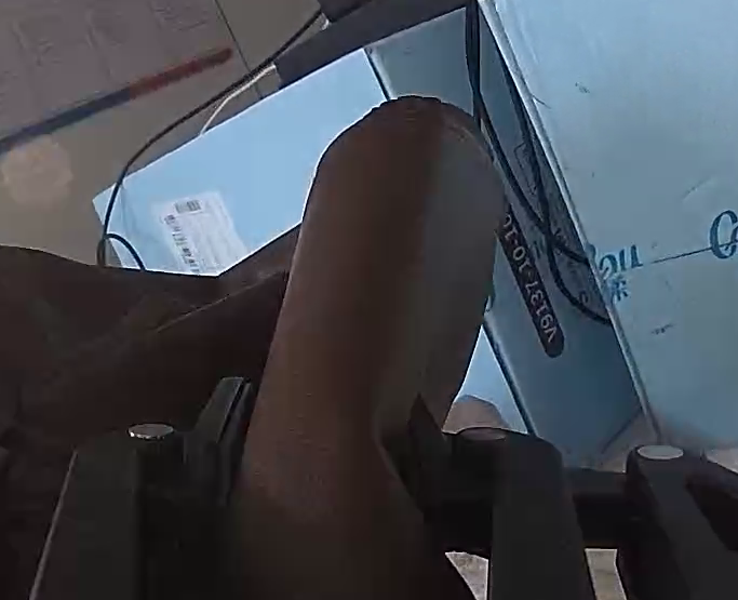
Prompt: how far away is the point at (295, 96) from the camera in this shot
I need it in centimeters. Digits only.
Response: 44.5

Prompt: how far away is the point at (620, 155) from the camera in this shot
I need it in centimeters. Digits only.
Response: 31.5

Prompt: how far away is the point at (716, 25) from the camera in this shot
I need it in centimeters. Digits only.
Response: 27.4

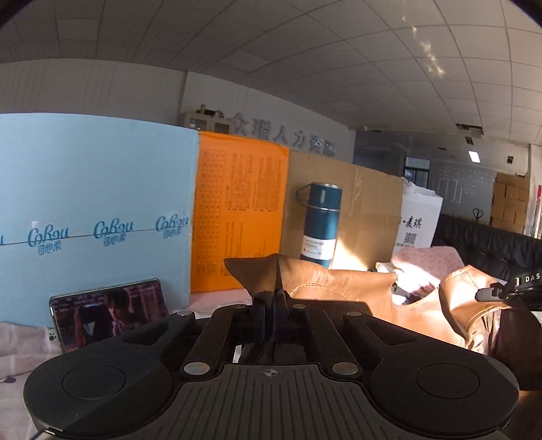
Prompt: how far away is the point at (194, 113) from the camera in this shot
I need it in centimeters. Digits only.
Response: 343.3

Prompt: how far away is the point at (407, 223) from the camera in this shot
I need it in centimeters. Digits only.
Response: 80.8

Prompt: how far away is the point at (439, 150) from the camera in this shot
I need it in centimeters. Digits only.
Response: 503.8

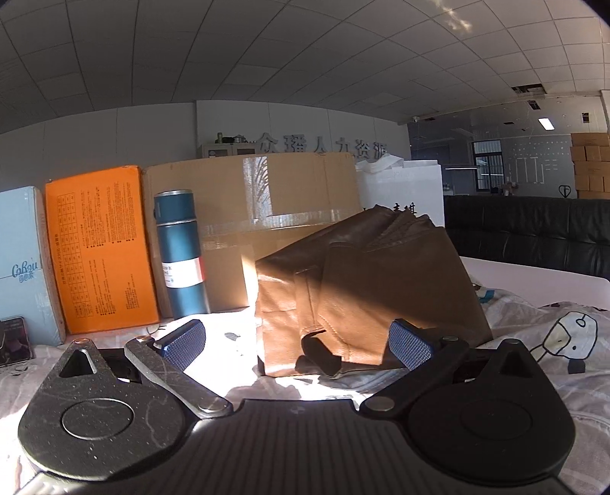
Prompt: how far away is the point at (430, 283) from the camera in this shot
I need it in centimeters. Digits only.
Response: 29.5

Prompt: how far away is the point at (362, 88) from the camera in this shot
I need it in centimeters. Digits only.
Response: 375.6

Prompt: how far away is the point at (241, 483) from the camera in this shot
I need it in centimeters. Digits only.
Response: 3.5

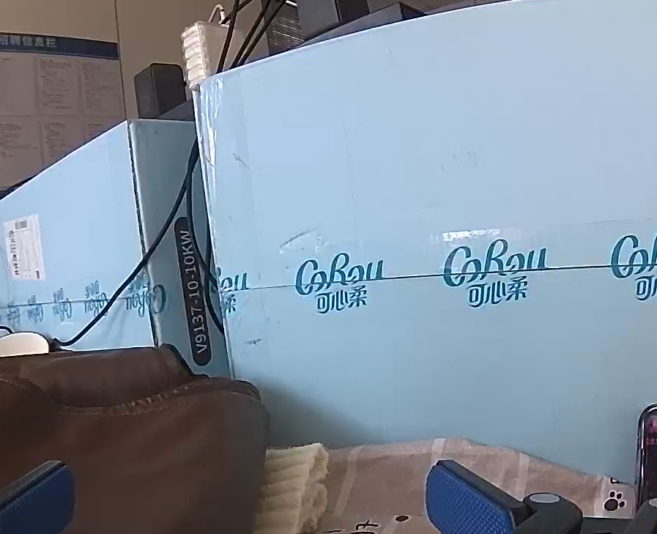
Prompt: how far away is the point at (645, 523) from the camera in this shot
I need it in centimeters. Digits only.
Response: 7.4

Prompt: how far away is the point at (363, 167) from the camera in this shot
I need it in centimeters. Digits only.
Response: 29.0

Prompt: how far away is the point at (186, 178) from the camera in this shot
I need it in centimeters. Digits only.
Response: 39.1

